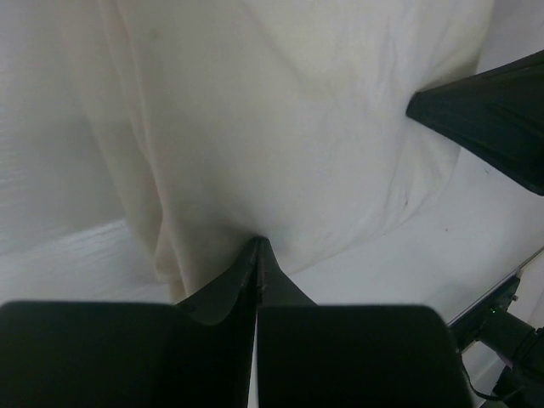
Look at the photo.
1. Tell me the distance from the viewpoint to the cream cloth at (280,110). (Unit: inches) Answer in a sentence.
The estimated depth of the cream cloth at (280,110) from the camera is 5.4 in.
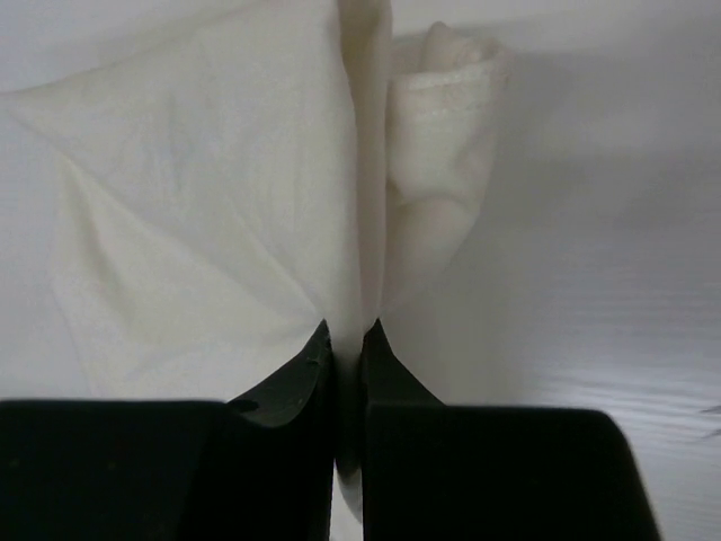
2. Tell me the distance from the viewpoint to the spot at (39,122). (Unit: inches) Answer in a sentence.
The estimated depth of the spot at (39,122) from the camera is 8.8 in.
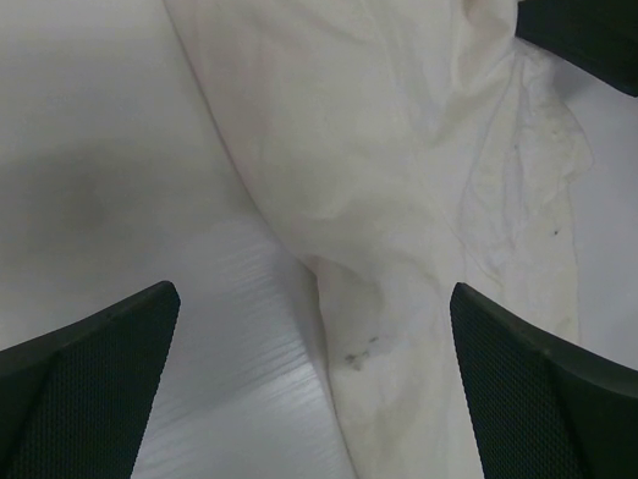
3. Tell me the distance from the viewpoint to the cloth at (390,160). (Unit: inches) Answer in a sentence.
The estimated depth of the cloth at (390,160) from the camera is 8.8 in.
